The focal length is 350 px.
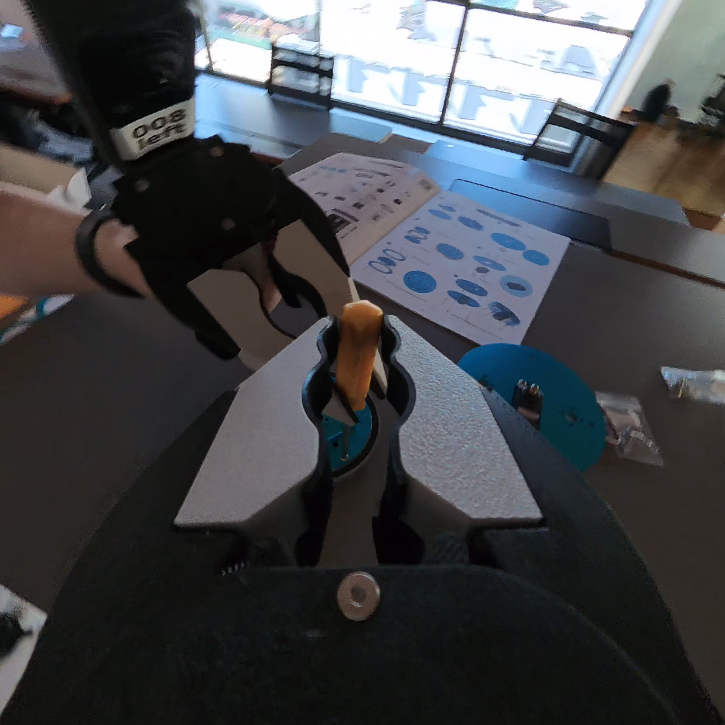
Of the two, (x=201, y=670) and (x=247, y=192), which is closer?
(x=201, y=670)

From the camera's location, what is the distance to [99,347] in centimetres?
30.8

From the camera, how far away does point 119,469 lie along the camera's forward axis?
247mm

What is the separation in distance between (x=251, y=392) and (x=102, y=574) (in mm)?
47

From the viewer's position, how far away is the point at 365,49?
2.966 meters

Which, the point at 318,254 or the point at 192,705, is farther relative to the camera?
the point at 318,254

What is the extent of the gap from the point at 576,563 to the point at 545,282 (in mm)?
447

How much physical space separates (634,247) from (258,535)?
0.649 metres

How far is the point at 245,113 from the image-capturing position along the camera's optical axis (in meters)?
1.830

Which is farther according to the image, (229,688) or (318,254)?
(318,254)

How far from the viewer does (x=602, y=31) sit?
239.9 centimetres

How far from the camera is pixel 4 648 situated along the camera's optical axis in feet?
0.733

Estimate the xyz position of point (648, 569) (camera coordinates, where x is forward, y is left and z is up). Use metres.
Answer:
(0.243, -0.194, -0.139)

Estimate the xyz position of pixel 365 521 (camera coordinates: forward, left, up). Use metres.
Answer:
(0.243, -0.002, -0.107)

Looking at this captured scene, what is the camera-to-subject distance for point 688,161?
7.257 feet

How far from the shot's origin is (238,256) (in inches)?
7.24

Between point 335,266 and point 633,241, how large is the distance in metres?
0.563
